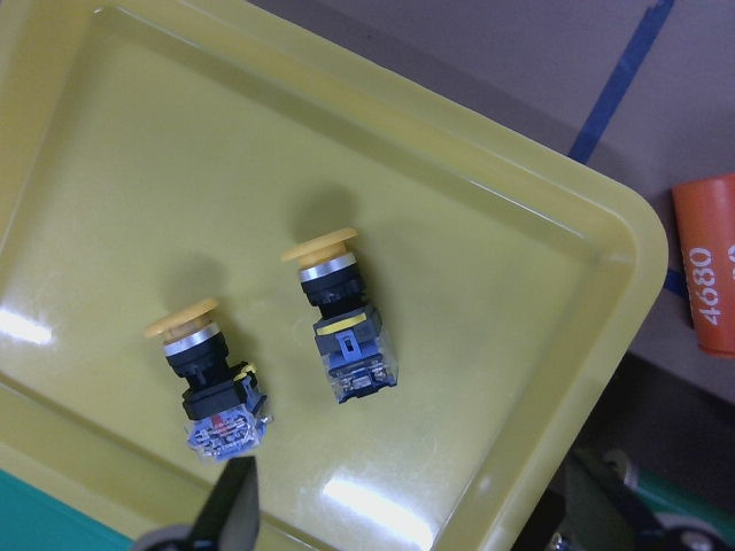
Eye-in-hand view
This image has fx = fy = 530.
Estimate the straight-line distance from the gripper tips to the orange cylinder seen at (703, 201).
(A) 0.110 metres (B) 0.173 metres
B

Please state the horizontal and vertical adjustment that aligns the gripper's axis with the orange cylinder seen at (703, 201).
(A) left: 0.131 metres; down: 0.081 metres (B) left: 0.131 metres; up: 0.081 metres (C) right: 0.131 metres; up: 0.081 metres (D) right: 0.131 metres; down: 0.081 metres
C

